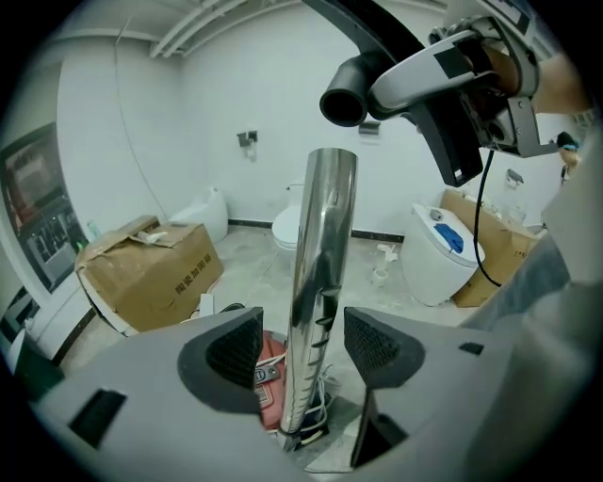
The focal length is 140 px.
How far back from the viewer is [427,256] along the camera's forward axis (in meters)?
0.695

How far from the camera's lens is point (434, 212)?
761 mm

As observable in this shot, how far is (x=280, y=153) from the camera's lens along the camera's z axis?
1.251 meters

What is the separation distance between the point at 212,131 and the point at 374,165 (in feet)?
5.800

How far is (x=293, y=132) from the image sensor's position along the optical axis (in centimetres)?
111.4

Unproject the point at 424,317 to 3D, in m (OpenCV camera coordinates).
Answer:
(0.799, 0.525, 0.696)

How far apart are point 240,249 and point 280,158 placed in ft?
3.309

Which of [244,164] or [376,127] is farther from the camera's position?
[244,164]

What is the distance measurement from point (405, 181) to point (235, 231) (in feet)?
6.577

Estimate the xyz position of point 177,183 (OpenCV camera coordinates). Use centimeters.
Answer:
(-159.8, -70.7, 137.9)

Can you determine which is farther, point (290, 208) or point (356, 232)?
point (356, 232)

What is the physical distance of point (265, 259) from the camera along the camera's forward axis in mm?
1279

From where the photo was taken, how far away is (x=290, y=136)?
114.3 centimetres

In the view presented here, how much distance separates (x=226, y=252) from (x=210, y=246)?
0.418m

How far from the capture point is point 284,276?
43.27 inches

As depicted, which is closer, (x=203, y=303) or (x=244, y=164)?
(x=203, y=303)

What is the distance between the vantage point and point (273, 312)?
84.6 centimetres

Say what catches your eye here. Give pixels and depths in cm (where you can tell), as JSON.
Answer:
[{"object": "toilet", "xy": [288, 221], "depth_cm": 87.2}, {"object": "chrome vacuum wand", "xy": [320, 274]}]
